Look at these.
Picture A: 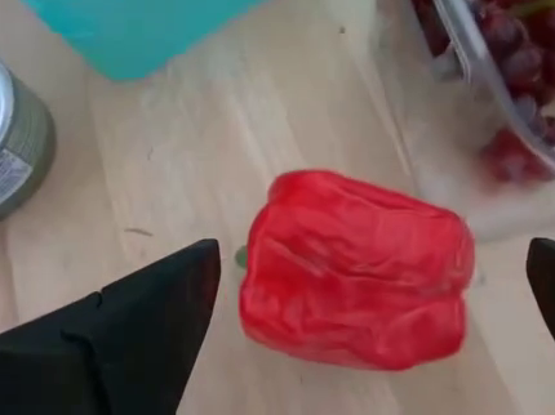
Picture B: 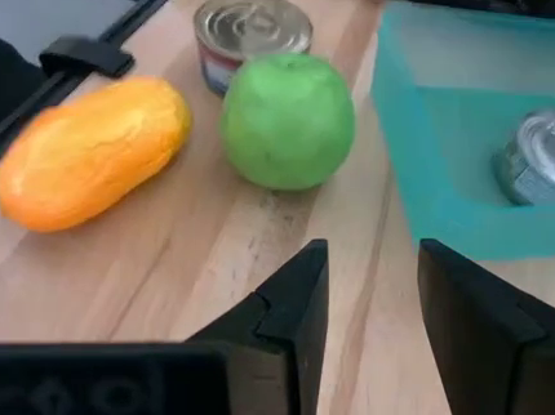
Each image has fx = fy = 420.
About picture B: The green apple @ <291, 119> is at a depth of 0.222 m.
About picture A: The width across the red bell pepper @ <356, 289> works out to 0.069 m.
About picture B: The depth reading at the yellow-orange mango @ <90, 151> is 0.203 m.
